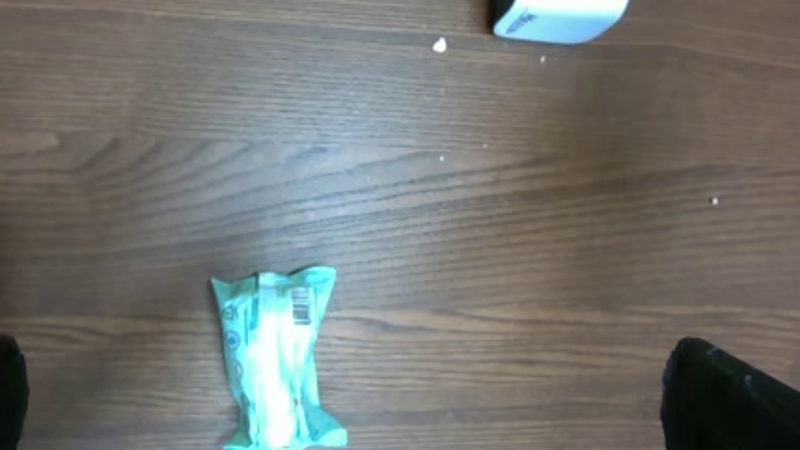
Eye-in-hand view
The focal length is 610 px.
Query: Tell me whether the teal packet is left or right of the end effector.
Result: left
Query: How much further along its pointing direction must the tool tip go to reach the level of the teal packet? Use mm. No need to be exact.
Result: 249
